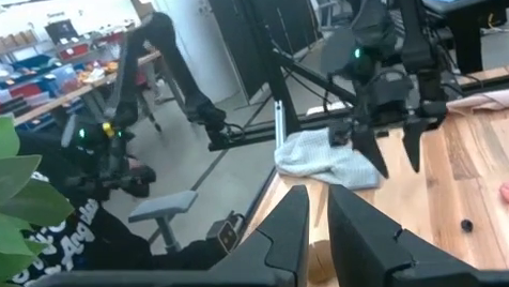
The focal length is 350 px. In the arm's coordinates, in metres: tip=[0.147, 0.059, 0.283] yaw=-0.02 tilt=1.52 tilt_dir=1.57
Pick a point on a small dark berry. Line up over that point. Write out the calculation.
Small dark berry: at (467, 225)
Where the gripper would land: below the picture
Error right in the picture ≈ 0.163 m
Error up in the picture ≈ 0.293 m
Picture right, in the arm's axes = (cos(yaw), sin(yaw)) = (cos(-0.02), sin(-0.02)) = (1.000, -0.020)
Picture up, in the arm's axes = (-sin(yaw), cos(yaw)) = (0.020, 1.000)
Move = error right × picture right + error up × picture up = 0.163 × (1.000, -0.020) + 0.293 × (0.020, 1.000) = (0.169, 0.290) m
Goal = tip + move = (0.147, 0.059) + (0.169, 0.290) = (0.316, 0.349) m
Length of the move = √(0.169² + 0.290²) = 0.336 m
Lined up before moving (within 0.02 m)? 0.336 ≥ 0.02, so no
